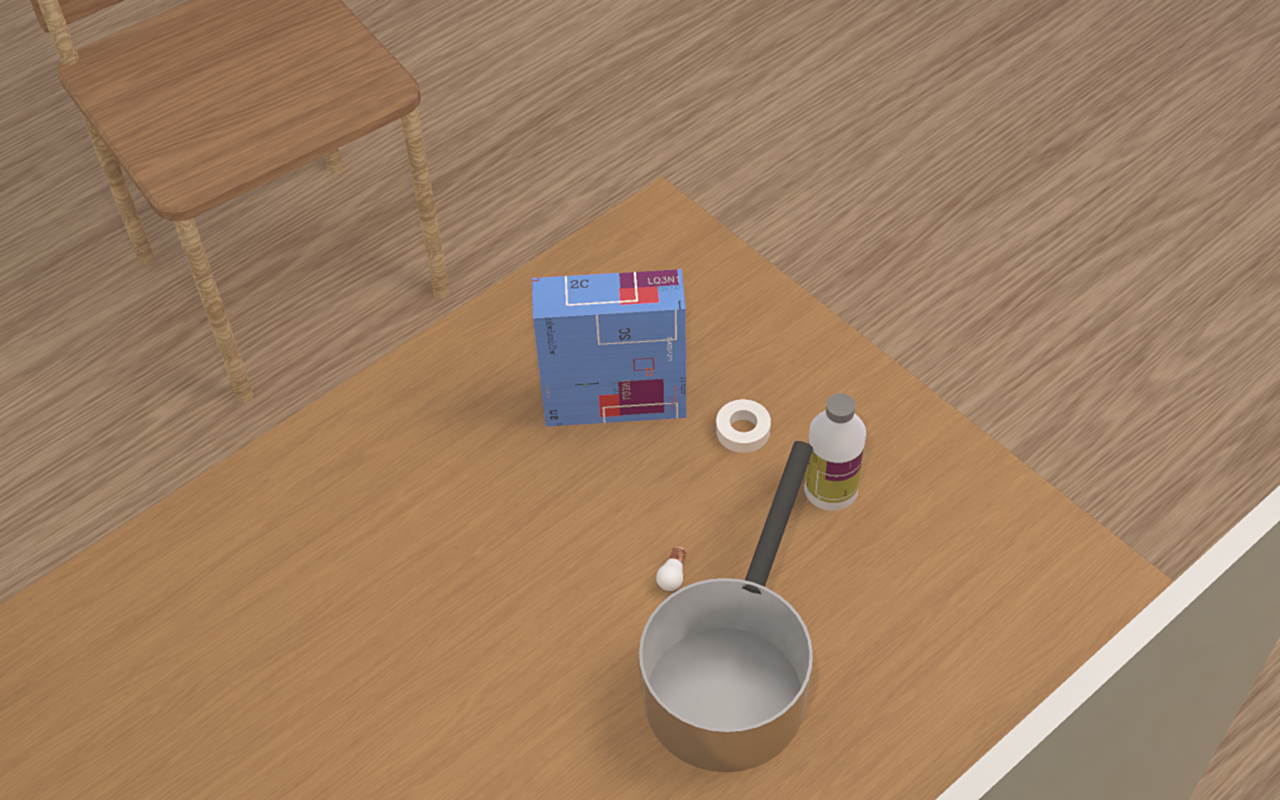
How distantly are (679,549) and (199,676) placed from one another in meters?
0.521

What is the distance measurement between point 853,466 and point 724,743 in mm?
350

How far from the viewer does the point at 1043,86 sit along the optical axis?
318.4cm

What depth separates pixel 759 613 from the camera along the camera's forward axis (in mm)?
1733

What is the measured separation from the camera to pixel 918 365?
2.785 m

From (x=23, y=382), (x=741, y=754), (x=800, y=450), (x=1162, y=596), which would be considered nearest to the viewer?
(x=1162, y=596)

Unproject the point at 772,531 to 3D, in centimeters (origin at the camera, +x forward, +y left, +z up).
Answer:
(172.4, -13.6, -13.5)

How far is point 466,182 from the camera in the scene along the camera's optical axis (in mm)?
3070

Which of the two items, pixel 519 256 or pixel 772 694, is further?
pixel 519 256

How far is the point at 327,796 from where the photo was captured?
167.3 centimetres

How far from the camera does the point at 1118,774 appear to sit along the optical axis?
1.558 m

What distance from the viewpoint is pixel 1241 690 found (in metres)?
1.775

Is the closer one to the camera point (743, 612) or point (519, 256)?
point (743, 612)

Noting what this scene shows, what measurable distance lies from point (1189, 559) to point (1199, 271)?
593mm

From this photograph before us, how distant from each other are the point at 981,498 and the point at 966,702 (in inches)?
9.99

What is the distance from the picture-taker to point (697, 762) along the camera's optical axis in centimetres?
167.1

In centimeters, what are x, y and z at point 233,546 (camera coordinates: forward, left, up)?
(185.5, 44.8, -16.1)

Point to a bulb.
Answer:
(672, 570)
